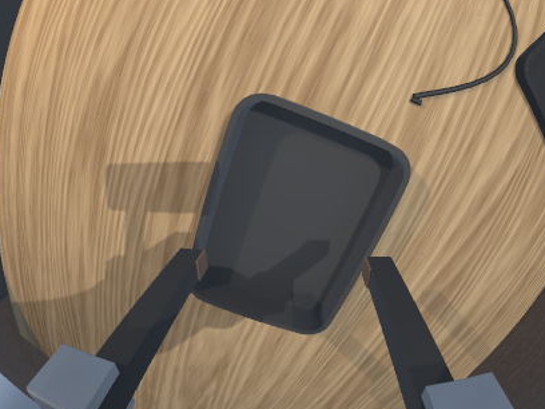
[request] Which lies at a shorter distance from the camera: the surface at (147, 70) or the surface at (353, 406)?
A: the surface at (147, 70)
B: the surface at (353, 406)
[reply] A: the surface at (147, 70)
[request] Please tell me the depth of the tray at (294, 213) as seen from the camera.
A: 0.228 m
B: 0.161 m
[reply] A: 0.228 m
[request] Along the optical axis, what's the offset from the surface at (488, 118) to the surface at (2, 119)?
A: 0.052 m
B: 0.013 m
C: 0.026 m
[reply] A: 0.052 m
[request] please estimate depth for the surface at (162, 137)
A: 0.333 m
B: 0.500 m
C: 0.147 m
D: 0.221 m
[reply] D: 0.221 m
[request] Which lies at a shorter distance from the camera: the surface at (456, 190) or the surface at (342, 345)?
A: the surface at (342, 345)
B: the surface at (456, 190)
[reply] B: the surface at (456, 190)
